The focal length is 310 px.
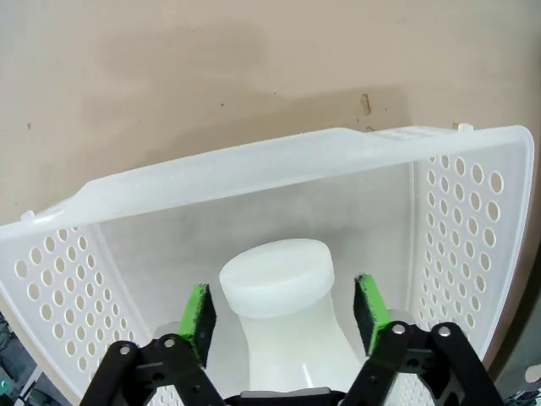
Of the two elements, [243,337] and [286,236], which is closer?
[286,236]

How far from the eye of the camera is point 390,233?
0.168 meters

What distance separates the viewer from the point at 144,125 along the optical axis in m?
0.142

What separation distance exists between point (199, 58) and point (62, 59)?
7.8 centimetres

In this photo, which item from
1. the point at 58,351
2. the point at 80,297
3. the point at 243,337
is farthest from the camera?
the point at 243,337

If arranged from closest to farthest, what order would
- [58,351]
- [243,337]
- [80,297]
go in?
[58,351], [80,297], [243,337]

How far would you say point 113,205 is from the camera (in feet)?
0.252

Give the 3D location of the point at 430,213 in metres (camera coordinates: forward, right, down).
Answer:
(0.150, 0.087, 0.004)

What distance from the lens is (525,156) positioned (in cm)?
7.6

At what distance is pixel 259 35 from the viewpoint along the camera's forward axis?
12.8cm

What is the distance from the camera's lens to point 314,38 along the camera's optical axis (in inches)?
5.10

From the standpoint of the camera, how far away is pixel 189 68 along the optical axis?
13.3cm

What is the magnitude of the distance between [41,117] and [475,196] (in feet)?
0.726

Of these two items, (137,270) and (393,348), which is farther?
(137,270)

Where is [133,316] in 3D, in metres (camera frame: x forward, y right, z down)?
(0.181, -0.090, 0.073)

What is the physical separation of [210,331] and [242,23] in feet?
0.465

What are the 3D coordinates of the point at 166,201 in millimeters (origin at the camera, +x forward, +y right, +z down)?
(78, -27, -1)

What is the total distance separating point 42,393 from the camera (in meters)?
1.654

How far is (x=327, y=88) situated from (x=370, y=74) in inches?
0.93

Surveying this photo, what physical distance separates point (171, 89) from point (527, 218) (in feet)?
0.820

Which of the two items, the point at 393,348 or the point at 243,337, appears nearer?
the point at 393,348

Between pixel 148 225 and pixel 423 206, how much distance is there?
152 mm

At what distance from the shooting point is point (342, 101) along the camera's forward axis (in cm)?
14.1
